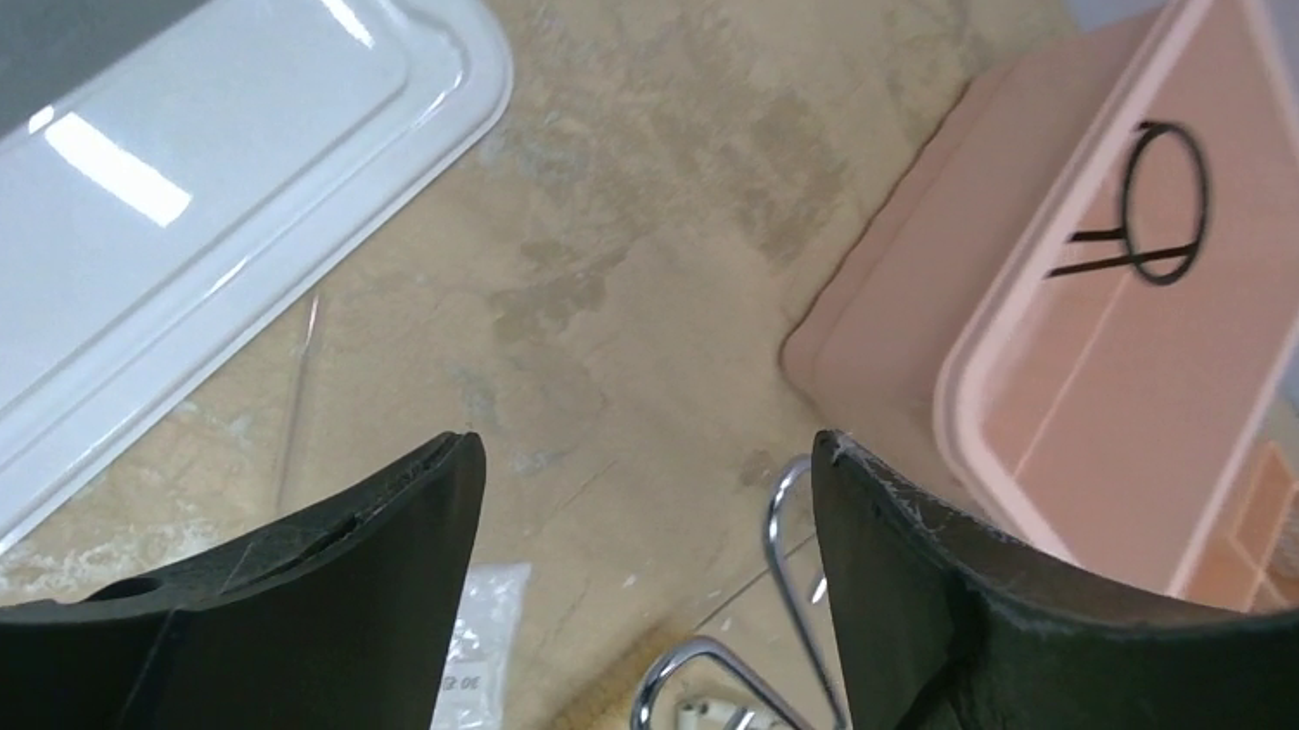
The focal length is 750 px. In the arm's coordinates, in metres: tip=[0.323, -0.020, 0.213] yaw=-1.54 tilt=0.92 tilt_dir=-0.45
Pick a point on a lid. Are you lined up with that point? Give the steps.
Lid: pixel (227, 59)
Spot straight below the gripper: (420, 360)
Error right in the image: about -0.069 m
Error up in the image: about 0.110 m
Image right, in the arm's axes = (cos(yaw), sin(yaw)) = (cos(-1.54), sin(-1.54)) = (0.031, -1.000)
Image up, in the arm's axes = (-sin(yaw), cos(yaw)) = (1.000, 0.031)
Move = error right * image right + error up * image up = -0.069 * (0.031, -1.000) + 0.110 * (1.000, 0.031) = (0.108, 0.072) m
Goal = tip + move = (0.323, -0.020) + (0.108, 0.072) = (0.431, 0.052) m
Distance to move = sqrt(0.108^2 + 0.072^2) = 0.130 m
Lined up (within 0.02 m)? 0.130 >= 0.02, so no
